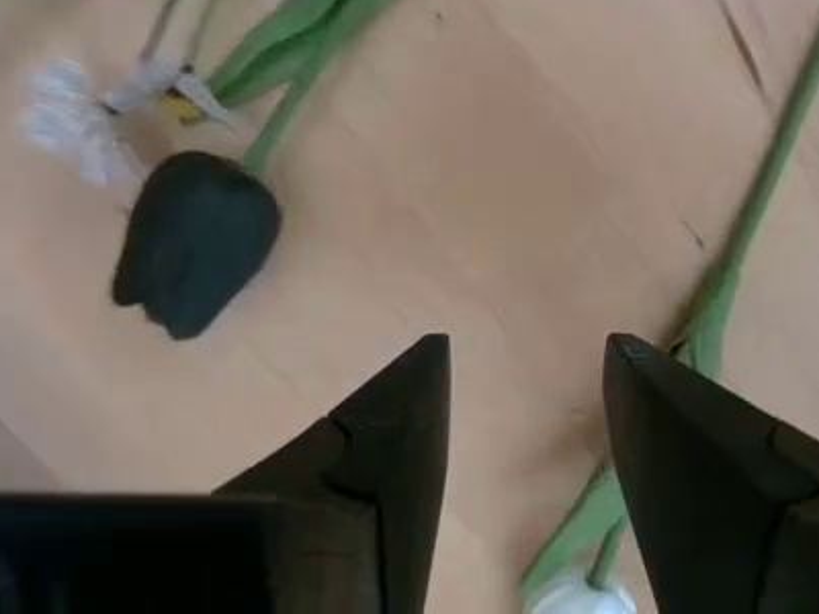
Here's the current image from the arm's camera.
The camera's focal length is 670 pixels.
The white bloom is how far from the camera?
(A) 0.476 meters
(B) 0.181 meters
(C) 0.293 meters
(B) 0.181 meters
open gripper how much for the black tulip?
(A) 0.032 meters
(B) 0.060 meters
(A) 0.032 meters
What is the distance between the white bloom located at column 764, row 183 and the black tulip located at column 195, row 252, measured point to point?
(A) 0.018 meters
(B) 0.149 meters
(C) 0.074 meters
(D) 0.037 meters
(B) 0.149 meters
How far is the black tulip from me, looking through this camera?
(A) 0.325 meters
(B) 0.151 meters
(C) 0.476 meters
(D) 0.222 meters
(B) 0.151 meters
